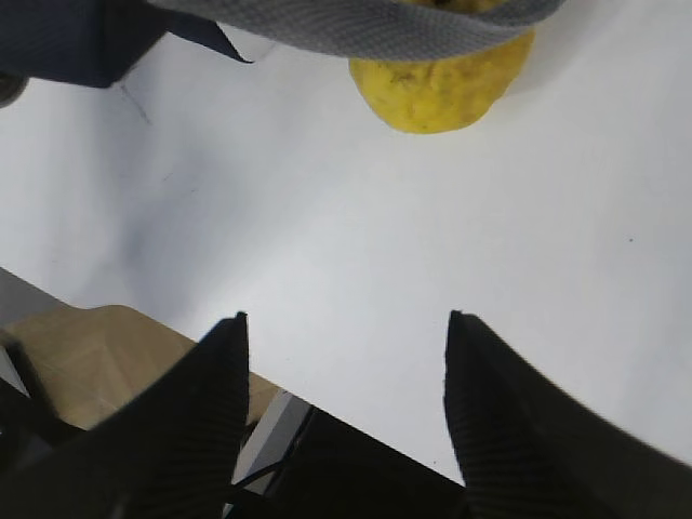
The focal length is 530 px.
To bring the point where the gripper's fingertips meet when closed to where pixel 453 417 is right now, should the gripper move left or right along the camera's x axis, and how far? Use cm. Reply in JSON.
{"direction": "right", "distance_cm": 2.3}

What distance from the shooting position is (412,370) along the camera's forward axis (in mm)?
314

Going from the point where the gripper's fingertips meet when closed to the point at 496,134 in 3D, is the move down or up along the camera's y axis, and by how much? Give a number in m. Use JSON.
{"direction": "up", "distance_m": 0.078}

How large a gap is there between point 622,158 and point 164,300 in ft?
0.991

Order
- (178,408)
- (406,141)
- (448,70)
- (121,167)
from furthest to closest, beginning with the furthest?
1. (121,167)
2. (406,141)
3. (448,70)
4. (178,408)

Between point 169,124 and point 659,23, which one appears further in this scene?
point 169,124

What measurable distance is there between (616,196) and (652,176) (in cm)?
1.6

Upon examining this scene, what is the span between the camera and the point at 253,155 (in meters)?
0.329

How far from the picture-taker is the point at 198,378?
0.089 metres

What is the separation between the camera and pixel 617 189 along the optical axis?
9.74 inches

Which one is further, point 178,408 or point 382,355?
point 382,355

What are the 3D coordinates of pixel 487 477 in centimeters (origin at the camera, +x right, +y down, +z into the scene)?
(2.4, 4.1, 9.3)

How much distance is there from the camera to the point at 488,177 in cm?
27.2

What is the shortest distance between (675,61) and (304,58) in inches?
7.22

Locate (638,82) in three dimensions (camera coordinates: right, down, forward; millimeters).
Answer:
(128, -69, 236)

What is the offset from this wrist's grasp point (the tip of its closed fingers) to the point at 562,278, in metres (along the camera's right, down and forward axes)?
(0.108, -0.006, 0.145)

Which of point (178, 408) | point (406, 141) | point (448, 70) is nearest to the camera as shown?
point (178, 408)

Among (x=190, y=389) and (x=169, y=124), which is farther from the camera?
(x=169, y=124)

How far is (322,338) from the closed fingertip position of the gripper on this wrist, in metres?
0.220

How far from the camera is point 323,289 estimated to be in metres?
0.329

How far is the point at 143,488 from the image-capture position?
0.062 meters

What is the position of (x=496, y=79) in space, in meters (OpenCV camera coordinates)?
(0.061, -0.066, 0.220)

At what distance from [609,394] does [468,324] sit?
0.652 ft

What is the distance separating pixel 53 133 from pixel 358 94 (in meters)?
0.254

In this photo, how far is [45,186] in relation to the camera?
0.414 meters

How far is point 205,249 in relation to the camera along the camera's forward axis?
1.166ft

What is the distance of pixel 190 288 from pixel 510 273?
0.215m
